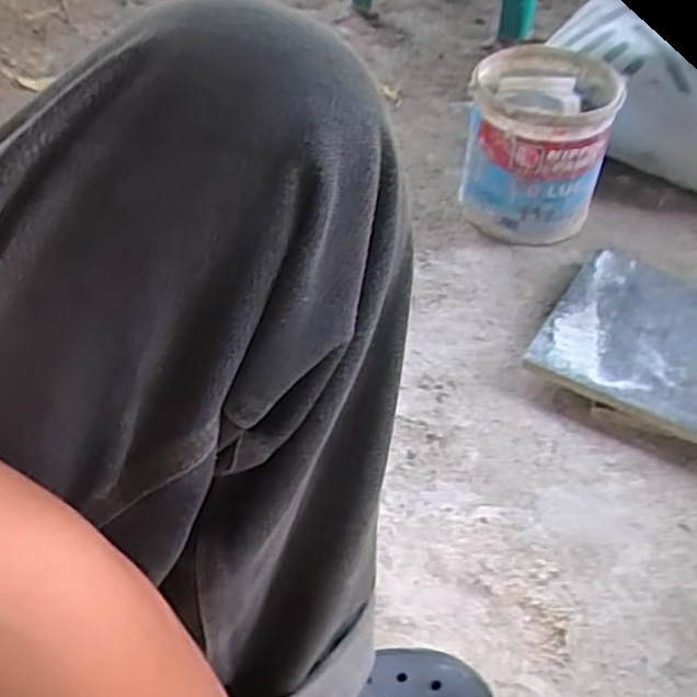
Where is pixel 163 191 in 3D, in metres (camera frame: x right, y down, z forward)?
(-0.053, -0.045, 0.214)

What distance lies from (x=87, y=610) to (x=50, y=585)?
1.3 centimetres

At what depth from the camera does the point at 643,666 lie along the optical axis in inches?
23.84

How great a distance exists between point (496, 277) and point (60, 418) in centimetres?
78.9

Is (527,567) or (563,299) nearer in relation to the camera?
(527,567)

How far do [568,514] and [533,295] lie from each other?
0.325 m

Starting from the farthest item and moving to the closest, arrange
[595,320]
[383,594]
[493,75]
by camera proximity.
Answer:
1. [493,75]
2. [595,320]
3. [383,594]

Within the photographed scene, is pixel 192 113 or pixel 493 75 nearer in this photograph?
pixel 192 113

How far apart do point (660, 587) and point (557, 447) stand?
0.552 ft

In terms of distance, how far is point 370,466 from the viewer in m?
0.328

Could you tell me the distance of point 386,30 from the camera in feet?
5.254

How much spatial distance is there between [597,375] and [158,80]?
678mm

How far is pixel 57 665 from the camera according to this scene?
0.199 metres

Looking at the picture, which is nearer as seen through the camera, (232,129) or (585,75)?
(232,129)

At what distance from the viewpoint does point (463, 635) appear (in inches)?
24.23

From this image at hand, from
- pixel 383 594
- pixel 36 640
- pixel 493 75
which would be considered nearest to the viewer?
pixel 36 640

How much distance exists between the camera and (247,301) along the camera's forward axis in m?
0.224

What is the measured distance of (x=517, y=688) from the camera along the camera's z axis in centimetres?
58.4

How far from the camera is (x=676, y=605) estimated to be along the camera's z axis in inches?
25.30

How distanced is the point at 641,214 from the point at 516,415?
0.459 m

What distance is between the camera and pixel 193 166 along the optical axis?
0.213 m

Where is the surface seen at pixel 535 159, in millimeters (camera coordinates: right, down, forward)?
(235, -237, 935)

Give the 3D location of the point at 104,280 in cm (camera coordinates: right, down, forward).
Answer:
(-7.2, -2.0, 21.9)
